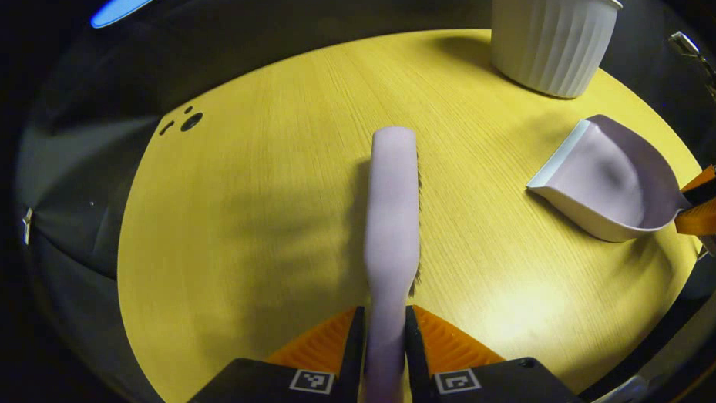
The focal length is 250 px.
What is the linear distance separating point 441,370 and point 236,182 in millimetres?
246

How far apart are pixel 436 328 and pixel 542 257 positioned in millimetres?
107

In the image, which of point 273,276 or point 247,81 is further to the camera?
point 247,81

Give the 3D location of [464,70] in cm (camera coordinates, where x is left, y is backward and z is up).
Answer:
(-14.4, -27.4, 20.8)

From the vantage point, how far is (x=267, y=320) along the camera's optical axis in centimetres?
15.6

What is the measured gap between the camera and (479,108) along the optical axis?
0.230 metres

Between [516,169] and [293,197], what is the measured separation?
0.656ft

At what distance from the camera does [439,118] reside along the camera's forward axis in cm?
23.0

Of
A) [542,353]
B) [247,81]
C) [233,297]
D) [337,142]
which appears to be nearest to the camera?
[542,353]

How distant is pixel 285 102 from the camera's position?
293mm

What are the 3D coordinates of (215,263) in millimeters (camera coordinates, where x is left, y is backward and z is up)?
(129, -189, -62)

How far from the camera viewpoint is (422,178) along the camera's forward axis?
0.197 meters

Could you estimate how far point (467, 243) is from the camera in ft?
0.530

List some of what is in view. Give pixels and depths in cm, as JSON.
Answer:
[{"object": "broom", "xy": [391, 209], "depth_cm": 12.6}, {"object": "yellow tabletop", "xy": [526, 310], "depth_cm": 12.6}]

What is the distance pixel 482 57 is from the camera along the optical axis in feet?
0.957

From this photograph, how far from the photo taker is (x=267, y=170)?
0.233 metres

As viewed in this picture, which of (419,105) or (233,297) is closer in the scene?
(233,297)

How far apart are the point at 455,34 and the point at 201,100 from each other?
51.9 cm
